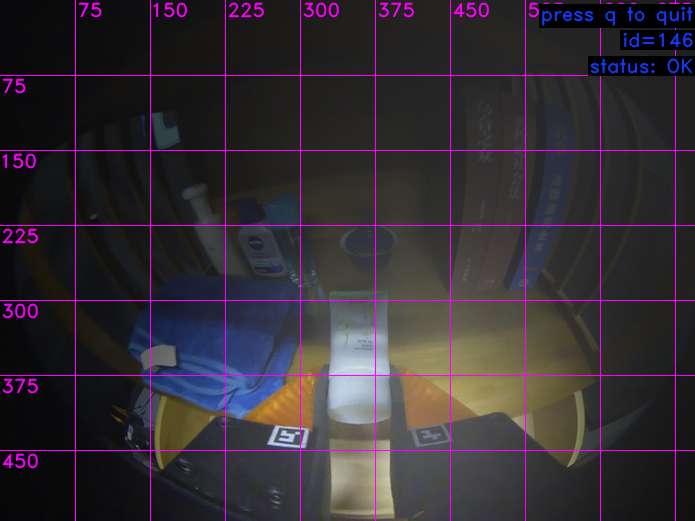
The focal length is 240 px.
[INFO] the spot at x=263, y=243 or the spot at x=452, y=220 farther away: The spot at x=263, y=243.
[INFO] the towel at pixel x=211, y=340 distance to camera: 18.0 cm.
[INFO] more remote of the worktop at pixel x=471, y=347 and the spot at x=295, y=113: The spot at x=295, y=113.
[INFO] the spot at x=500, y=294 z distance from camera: 25.4 cm.
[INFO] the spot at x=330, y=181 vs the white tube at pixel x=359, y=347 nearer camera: The white tube at pixel x=359, y=347.
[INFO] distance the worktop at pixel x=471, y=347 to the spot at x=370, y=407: 15.2 cm.
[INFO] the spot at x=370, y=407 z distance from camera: 10.3 cm.
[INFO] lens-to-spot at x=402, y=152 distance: 31.9 cm.
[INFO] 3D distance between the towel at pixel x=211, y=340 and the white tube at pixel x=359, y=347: 14.3 cm.
